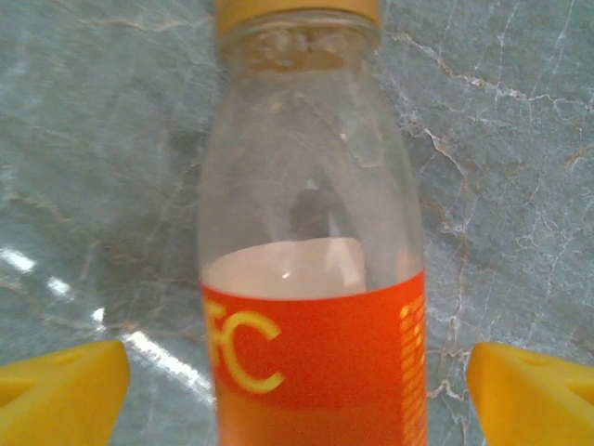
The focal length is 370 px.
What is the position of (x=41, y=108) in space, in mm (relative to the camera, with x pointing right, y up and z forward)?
(-73, 34, 105)

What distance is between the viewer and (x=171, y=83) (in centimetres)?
11.0

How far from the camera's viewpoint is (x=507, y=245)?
143 millimetres

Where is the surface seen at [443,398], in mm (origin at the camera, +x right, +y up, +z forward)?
(62, -72, 149)

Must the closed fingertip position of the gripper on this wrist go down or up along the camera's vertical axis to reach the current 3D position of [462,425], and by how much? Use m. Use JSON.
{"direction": "down", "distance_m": 0.051}

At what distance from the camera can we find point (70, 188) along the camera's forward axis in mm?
110

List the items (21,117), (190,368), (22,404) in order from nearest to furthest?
1. (22,404)
2. (21,117)
3. (190,368)

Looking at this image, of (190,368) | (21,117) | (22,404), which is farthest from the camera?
(190,368)

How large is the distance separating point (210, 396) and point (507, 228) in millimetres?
129

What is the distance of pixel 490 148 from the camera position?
13.4 cm

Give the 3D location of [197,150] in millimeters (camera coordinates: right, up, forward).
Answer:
(-30, 23, 115)

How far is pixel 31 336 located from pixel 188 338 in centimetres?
4.9

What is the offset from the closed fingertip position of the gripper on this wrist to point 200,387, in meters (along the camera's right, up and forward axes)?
(-0.034, -0.024, 0.036)

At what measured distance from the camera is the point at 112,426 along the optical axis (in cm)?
8.8

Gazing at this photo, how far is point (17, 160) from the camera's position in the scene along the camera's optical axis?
10.6 cm

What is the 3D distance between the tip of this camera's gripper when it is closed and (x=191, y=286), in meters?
0.047

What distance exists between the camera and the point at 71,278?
115mm

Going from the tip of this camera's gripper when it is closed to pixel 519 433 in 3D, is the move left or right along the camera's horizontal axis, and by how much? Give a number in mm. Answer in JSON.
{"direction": "right", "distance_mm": 46}

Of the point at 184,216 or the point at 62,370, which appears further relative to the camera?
the point at 184,216

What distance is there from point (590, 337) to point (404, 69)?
14.3 cm

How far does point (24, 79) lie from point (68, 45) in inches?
0.61

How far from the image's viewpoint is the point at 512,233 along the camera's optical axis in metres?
0.142

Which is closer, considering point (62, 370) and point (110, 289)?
point (62, 370)

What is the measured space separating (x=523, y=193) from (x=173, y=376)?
0.482 feet

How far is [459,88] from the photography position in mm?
128

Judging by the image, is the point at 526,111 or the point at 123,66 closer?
the point at 123,66

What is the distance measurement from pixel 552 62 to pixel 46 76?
0.169m
